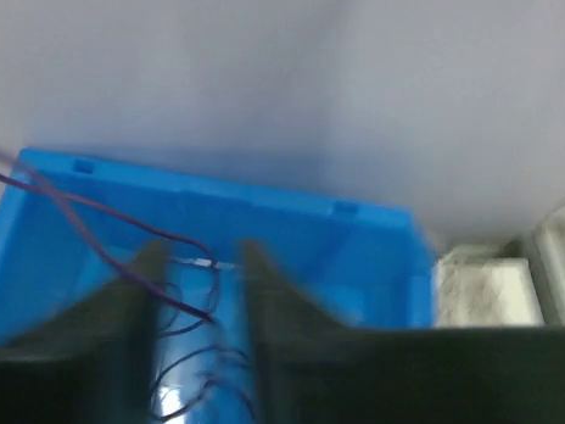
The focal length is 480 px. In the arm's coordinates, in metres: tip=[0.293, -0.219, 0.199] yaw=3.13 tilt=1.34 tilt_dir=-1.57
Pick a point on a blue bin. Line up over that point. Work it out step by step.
Blue bin: at (358, 257)
Spot straight below the gripper: (224, 345)
Error right in the picture ~ 0.081 m
Error up in the picture ~ 0.039 m
Picture right, in the arm's axes = (cos(yaw), sin(yaw)) = (cos(3.13), sin(3.13)) = (-1.000, 0.012)
Picture up, in the arm's axes = (-sin(yaw), cos(yaw)) = (-0.012, -1.000)
Move = error right * picture right + error up * picture up = 0.081 * (-1.000, 0.012) + 0.039 * (-0.012, -1.000) = (-0.081, -0.038) m
Target = tip + move = (0.293, -0.219) + (-0.081, -0.038) = (0.212, -0.257) m
Length of the move = sqrt((-0.081)**2 + (-0.038)**2) = 0.089 m
Lined up already (within 0.02 m)? 0.089 >= 0.02, so no
